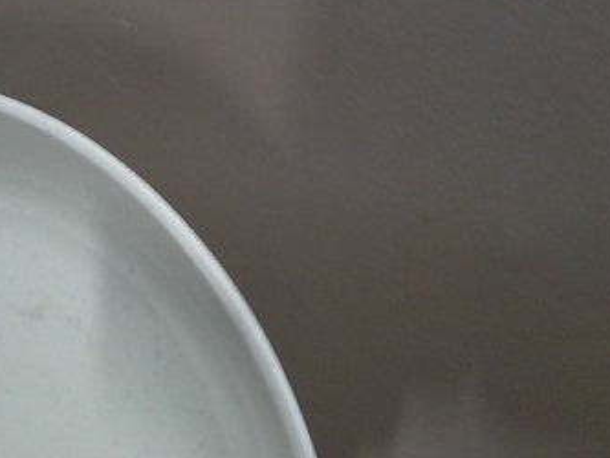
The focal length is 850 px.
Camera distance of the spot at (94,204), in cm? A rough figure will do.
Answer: Its depth is about 19 cm.
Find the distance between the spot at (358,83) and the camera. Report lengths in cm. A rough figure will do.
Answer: Close to 20 cm.
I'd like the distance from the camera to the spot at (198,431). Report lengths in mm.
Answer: Maybe 187 mm.
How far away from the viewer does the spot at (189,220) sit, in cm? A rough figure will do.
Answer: About 21 cm.
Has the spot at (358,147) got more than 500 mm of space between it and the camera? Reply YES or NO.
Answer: NO
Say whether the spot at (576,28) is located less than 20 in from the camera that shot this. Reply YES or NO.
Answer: YES
